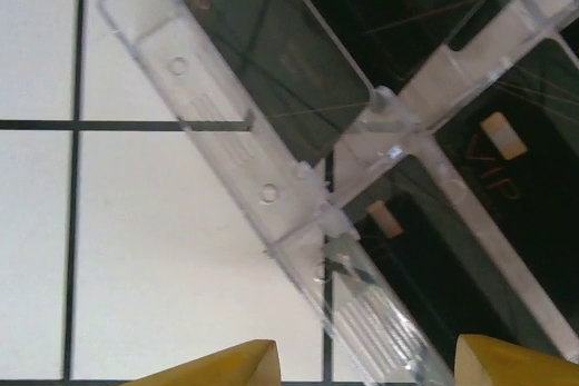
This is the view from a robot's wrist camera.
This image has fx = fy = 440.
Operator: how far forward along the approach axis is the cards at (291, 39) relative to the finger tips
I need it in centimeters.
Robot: 5.4
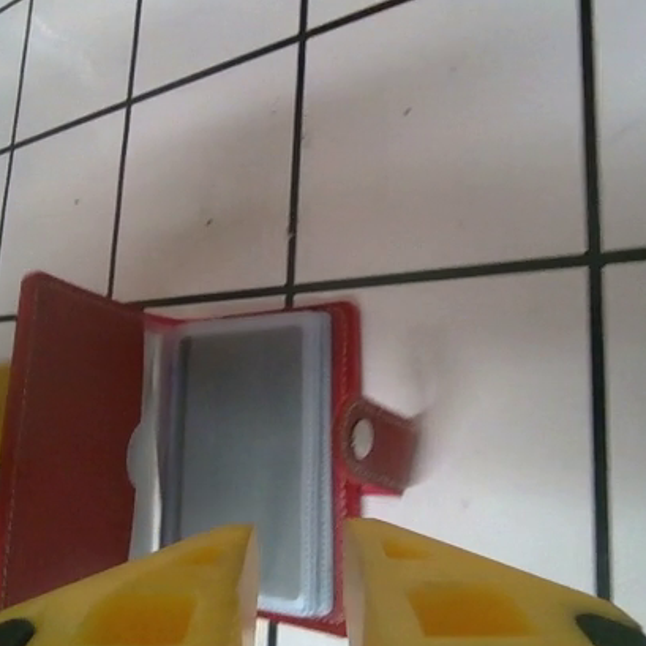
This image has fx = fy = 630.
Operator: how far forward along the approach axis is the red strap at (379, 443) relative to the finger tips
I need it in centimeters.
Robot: 7.4
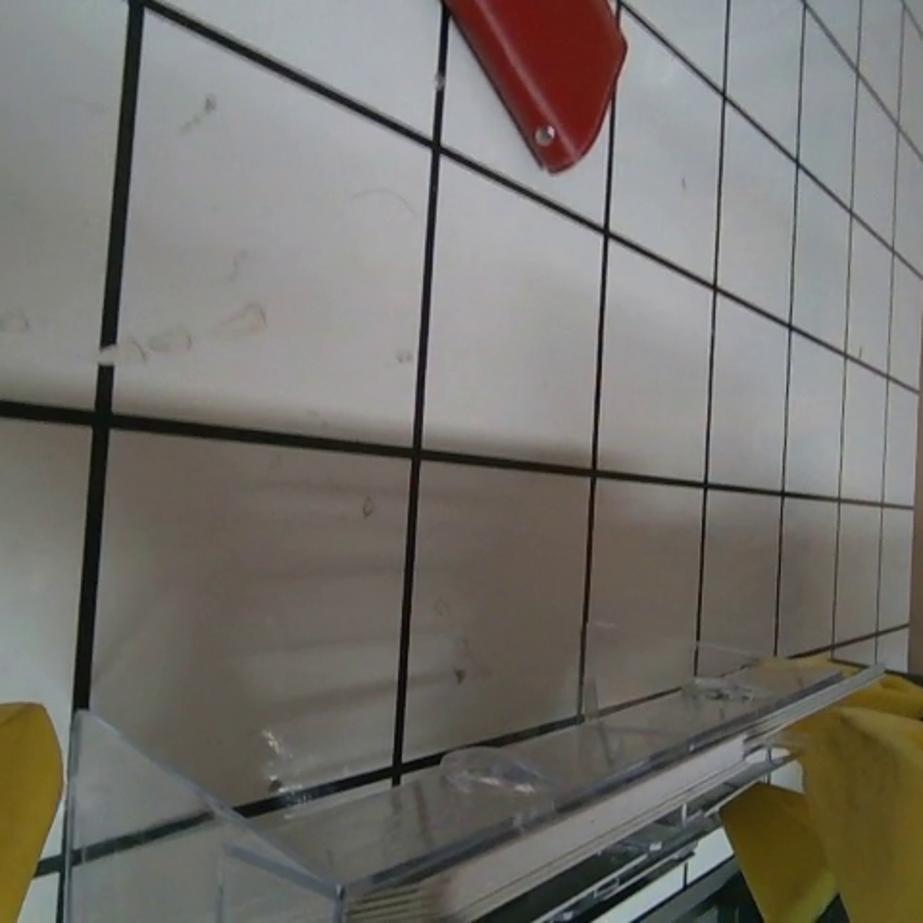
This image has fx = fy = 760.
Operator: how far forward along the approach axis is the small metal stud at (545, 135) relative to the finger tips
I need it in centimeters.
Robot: 22.2
